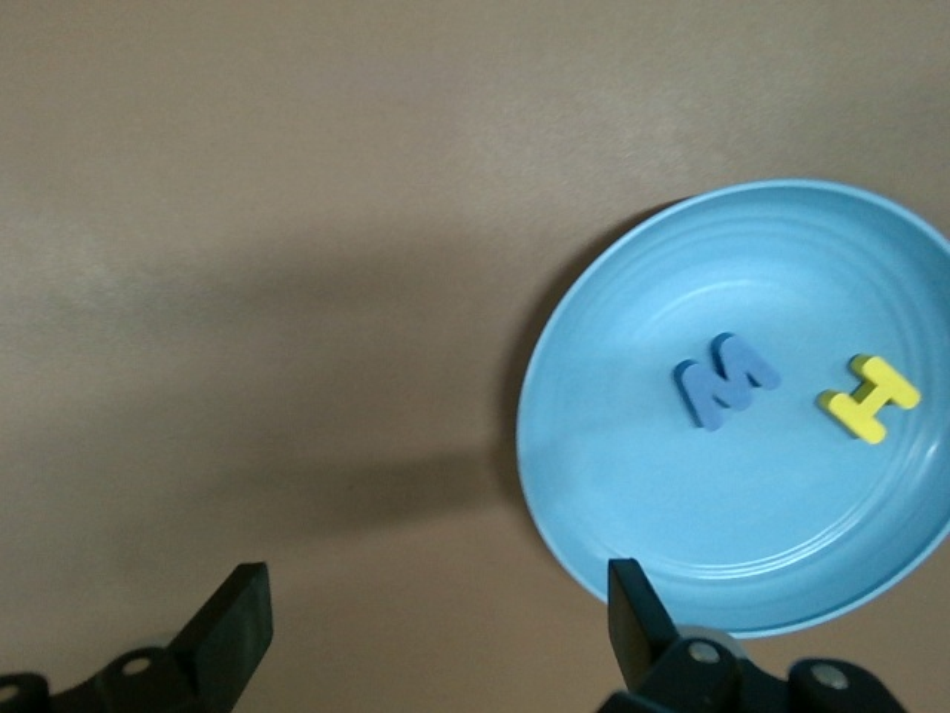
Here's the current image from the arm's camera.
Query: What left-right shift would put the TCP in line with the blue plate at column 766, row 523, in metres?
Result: Close to 0.146 m right.
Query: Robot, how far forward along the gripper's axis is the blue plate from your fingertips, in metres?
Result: Approx. 0.097 m.
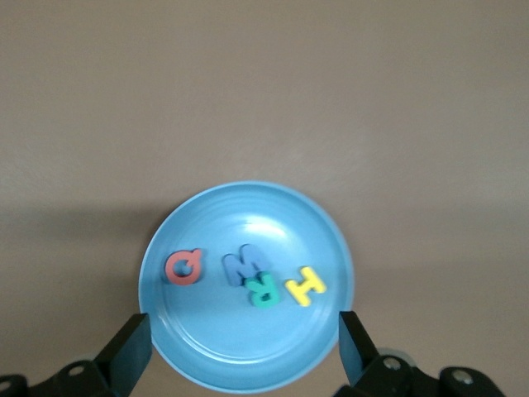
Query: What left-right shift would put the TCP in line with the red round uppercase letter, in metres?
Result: Close to 0.058 m left.
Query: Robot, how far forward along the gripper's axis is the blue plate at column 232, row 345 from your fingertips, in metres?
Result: Approx. 0.138 m.
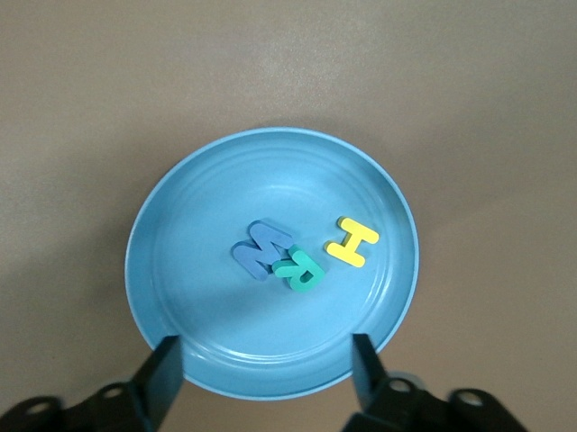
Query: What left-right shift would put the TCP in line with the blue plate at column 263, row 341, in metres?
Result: Close to 0.009 m left.
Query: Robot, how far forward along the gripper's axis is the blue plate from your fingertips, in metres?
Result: Approx. 0.099 m.
